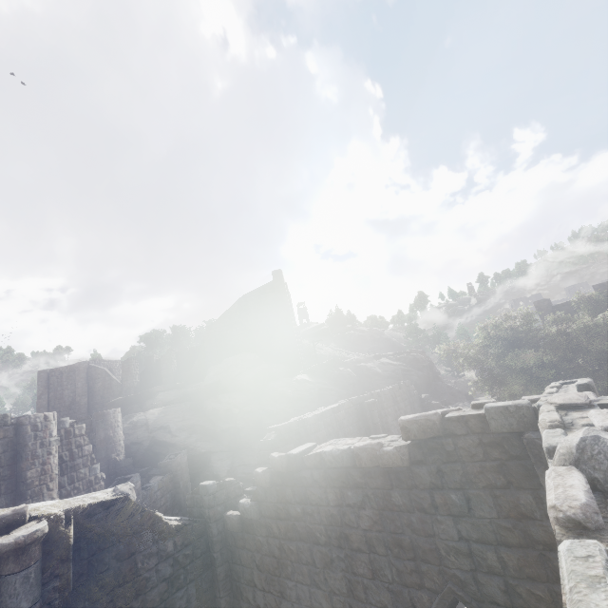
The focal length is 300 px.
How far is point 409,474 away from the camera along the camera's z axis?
18.9ft

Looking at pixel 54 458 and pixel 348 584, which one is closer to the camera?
pixel 348 584

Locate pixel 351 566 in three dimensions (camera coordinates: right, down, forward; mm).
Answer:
(1003, 5492, 6355)

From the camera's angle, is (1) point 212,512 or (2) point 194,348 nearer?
(1) point 212,512

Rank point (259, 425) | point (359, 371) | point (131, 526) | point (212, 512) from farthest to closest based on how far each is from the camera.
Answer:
point (359, 371), point (259, 425), point (212, 512), point (131, 526)

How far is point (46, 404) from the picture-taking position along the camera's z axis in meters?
34.9

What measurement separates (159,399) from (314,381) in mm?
15992

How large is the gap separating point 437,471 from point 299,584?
465cm

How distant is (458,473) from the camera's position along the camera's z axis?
5246 millimetres

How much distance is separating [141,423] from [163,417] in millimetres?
1871

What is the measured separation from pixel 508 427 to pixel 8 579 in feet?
29.8

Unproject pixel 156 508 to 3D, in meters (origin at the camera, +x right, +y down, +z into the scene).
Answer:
(-8.76, 12.14, 18.03)

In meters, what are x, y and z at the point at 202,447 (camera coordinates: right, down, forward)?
(-7.93, 11.28, 23.83)

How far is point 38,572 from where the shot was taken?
5.82 meters

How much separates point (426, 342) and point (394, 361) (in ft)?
157

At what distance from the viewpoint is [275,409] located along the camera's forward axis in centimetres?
2603

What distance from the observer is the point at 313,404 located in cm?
2694

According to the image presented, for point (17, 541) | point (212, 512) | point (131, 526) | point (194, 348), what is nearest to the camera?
point (17, 541)

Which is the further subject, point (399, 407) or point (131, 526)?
point (399, 407)

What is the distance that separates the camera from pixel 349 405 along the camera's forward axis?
16234mm

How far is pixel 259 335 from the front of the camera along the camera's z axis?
3612 cm

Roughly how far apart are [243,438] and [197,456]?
12.0 feet

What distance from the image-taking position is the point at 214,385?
28.5 meters
